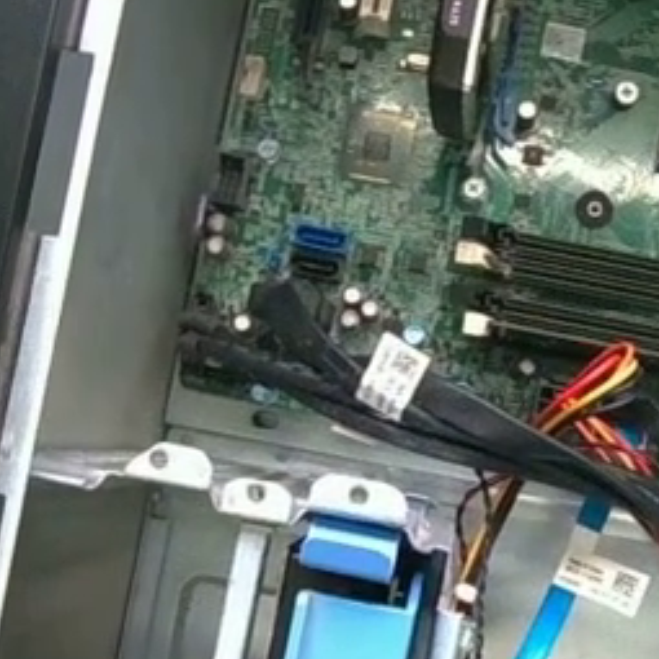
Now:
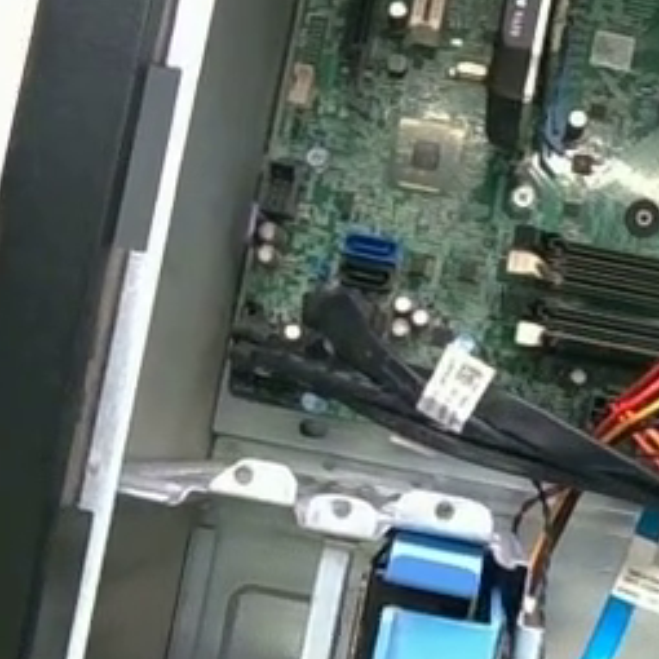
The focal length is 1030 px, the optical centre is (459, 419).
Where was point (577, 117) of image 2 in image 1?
[527, 108]
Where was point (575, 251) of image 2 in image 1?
[525, 242]
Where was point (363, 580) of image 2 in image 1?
[280, 564]
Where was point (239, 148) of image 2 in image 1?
[186, 140]
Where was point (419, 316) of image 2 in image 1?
[369, 307]
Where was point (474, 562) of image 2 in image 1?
[388, 545]
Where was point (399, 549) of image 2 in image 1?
[313, 532]
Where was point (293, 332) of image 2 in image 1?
[242, 323]
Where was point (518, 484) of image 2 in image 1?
[464, 474]
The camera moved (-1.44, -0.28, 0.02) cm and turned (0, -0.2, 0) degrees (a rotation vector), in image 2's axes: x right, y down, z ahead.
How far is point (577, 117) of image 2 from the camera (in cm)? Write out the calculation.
Match in image 1: (527, 108)
Lens distortion: small
Corrected for the turn = (527, 108) rotated by (0, 0.2, 0) degrees = (531, 108)
Shift in x = 531 - 577 = -46 px
Pixels from centre = 531 - 459 = 72 px
Depth = (focal length * move right - pixels from centre * move ahead) / shift = (1030 * (-1.44) - 72 * 0.02) / (-46) = (-1483.2 - 1.44) / (-46) = -1484.64 / (-46) = 32.3 cm
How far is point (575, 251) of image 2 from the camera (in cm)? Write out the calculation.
Match in image 1: (525, 242)
Lens distortion: small
Corrected for the turn = (525, 242) rotated by (0, 0.2, 0) degrees = (529, 242)
Shift in x = 529 - 575 = -46 px
Pixels from centre = 529 - 459 = 70 px
Depth = (focal length * move right - pixels from centre * move ahead) / shift = (1030 * (-1.44) - 70 * 0.02) / (-46) = (-1483.2 - 1.4) / (-46) = -1484.6 / (-46) = 32.3 cm
